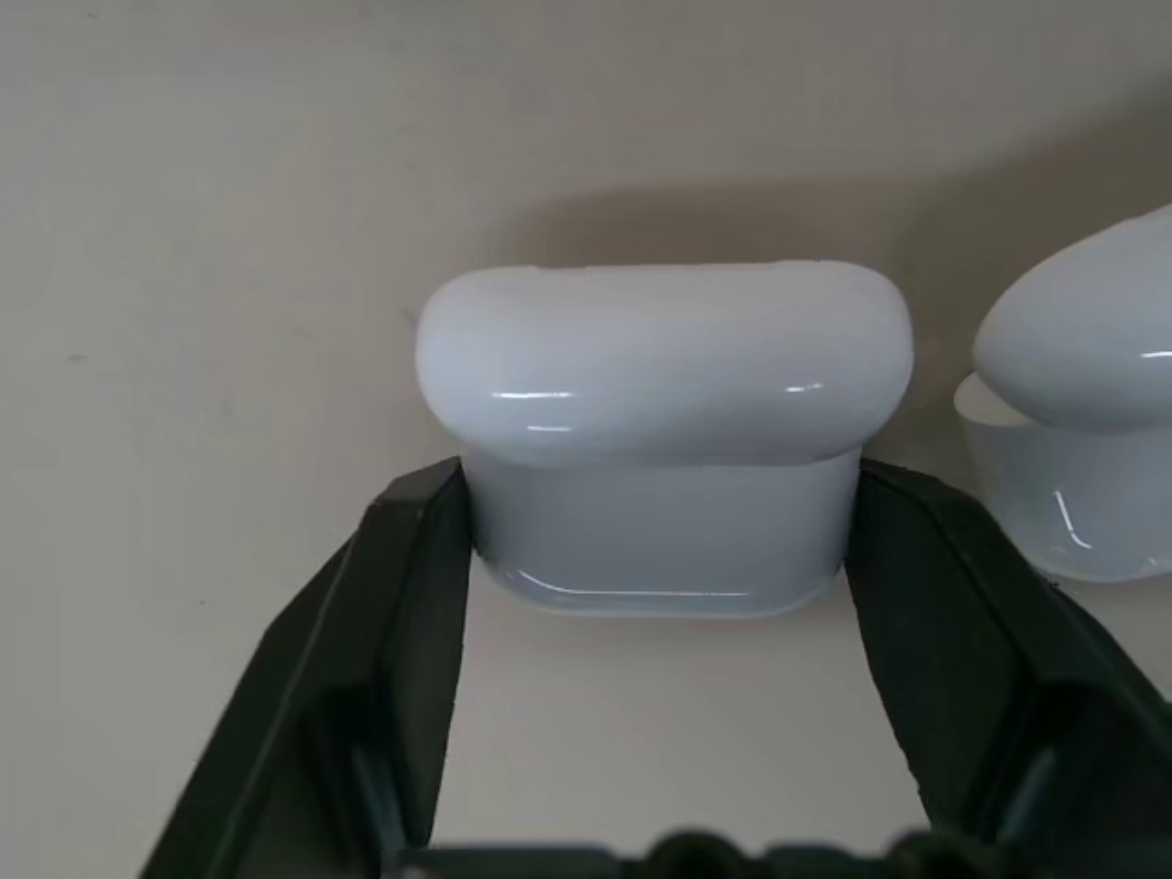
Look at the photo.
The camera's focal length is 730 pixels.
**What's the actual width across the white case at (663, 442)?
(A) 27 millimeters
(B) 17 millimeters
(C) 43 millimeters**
C

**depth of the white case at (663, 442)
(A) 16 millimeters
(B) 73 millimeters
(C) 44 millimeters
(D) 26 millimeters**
B

